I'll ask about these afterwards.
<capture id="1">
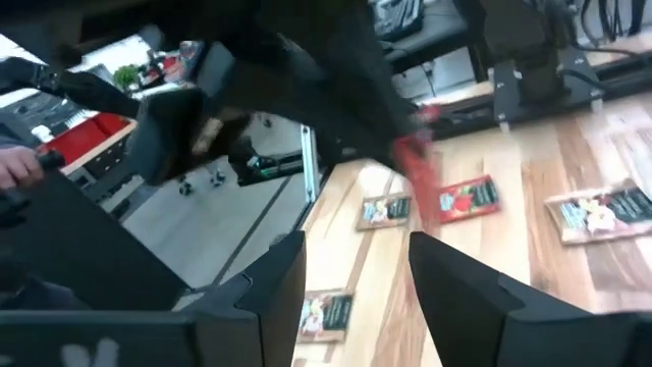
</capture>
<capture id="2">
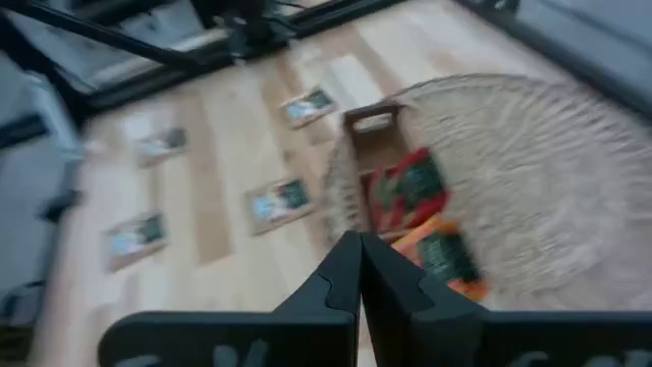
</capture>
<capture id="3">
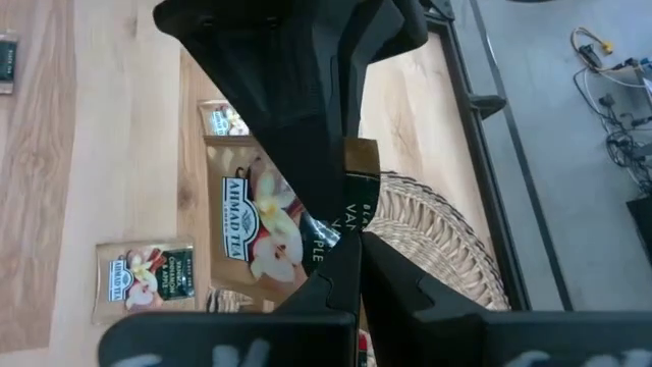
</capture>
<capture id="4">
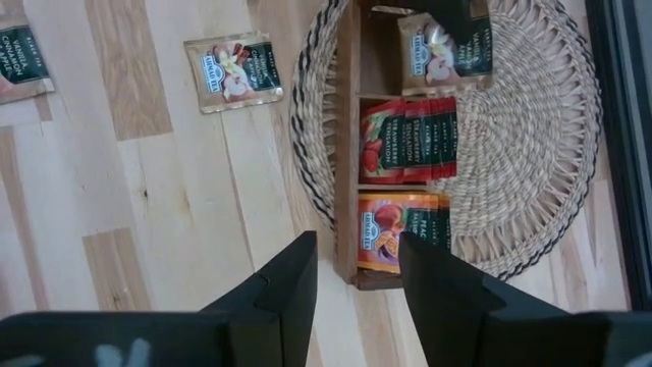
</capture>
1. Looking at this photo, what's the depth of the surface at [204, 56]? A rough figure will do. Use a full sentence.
In camera coordinates, the surface at [204, 56] has a depth of 30 centimetres.
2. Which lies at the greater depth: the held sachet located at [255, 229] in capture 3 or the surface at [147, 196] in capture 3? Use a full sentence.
Between the held sachet located at [255, 229] in capture 3 and the surface at [147, 196] in capture 3, the object deeper in the scene is the surface at [147, 196] in capture 3.
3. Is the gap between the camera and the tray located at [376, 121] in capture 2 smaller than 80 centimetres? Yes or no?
yes
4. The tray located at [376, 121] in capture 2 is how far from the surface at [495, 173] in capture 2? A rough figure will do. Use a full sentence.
The distance separating the surface at [495, 173] in capture 2 and the tray located at [376, 121] in capture 2 is roughly 15 centimetres.
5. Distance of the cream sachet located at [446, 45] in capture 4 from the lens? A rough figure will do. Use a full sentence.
The distance from the camera to the cream sachet located at [446, 45] in capture 4 comes out to 27 centimetres.
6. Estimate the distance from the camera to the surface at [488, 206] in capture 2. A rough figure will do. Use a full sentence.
The z-distance from the camera to the surface at [488, 206] in capture 2 is 35 centimetres.
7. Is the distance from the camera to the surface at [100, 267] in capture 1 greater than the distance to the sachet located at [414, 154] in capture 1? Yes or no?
yes
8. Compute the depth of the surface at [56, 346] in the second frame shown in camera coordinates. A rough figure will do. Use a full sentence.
From the lens, the surface at [56, 346] in the second frame shown is about 35 centimetres away.
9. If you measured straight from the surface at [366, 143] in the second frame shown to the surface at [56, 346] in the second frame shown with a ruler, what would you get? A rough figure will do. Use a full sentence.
The 3D distance between the surface at [366, 143] in the second frame shown and the surface at [56, 346] in the second frame shown comes to 41 centimetres.
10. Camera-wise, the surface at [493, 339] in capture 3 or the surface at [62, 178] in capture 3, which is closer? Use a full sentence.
Checking the surface at [493, 339] in capture 3 against the surface at [62, 178] in capture 3, the one with less depth is the surface at [493, 339] in capture 3.
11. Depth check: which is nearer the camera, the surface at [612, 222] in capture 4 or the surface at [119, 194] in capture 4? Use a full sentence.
Checking the surface at [612, 222] in capture 4 against the surface at [119, 194] in capture 4, the one with less depth is the surface at [119, 194] in capture 4.
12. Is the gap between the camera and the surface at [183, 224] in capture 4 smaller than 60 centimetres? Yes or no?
yes
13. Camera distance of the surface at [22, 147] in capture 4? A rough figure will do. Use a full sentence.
From the lens, the surface at [22, 147] in capture 4 is about 27 centimetres away.
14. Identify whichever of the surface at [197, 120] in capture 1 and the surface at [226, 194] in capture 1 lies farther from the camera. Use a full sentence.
Depth comparison of the surface at [197, 120] in capture 1 and the surface at [226, 194] in capture 1: the farther is the surface at [226, 194] in capture 1.
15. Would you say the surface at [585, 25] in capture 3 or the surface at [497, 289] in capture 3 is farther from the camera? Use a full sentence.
Looking at the surface at [585, 25] in capture 3 and the surface at [497, 289] in capture 3, the one further back is the surface at [585, 25] in capture 3.
